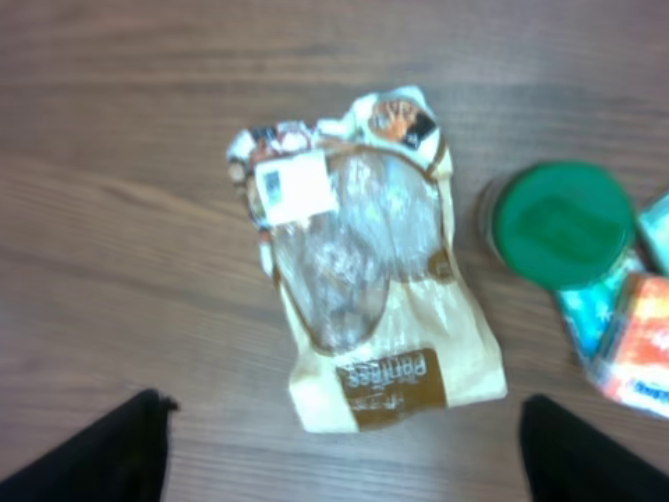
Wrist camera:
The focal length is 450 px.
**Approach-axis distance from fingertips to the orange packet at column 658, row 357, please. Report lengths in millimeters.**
140 mm

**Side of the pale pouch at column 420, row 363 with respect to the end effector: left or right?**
right

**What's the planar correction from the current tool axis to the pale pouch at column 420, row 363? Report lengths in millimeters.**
right 42 mm / down 124 mm

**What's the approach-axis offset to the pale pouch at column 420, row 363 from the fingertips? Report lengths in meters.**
0.172 m

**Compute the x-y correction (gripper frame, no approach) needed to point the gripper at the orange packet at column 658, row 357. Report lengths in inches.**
right 6.9 in / down 3.7 in

